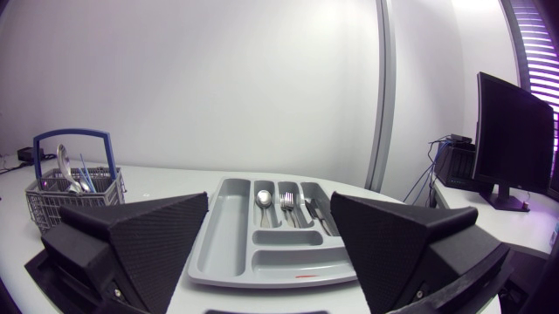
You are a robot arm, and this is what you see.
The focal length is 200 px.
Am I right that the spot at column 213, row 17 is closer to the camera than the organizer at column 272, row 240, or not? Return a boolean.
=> false
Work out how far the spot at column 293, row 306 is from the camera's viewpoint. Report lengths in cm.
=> Estimated at 20.9 centimetres.
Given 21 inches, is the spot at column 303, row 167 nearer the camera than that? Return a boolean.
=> false
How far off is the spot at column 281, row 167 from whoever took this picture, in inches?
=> Close to 33.6 inches.
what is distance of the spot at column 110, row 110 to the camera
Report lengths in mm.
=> Maybe 651 millimetres.
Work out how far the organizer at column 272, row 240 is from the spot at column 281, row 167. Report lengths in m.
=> Straight line: 0.525 metres.
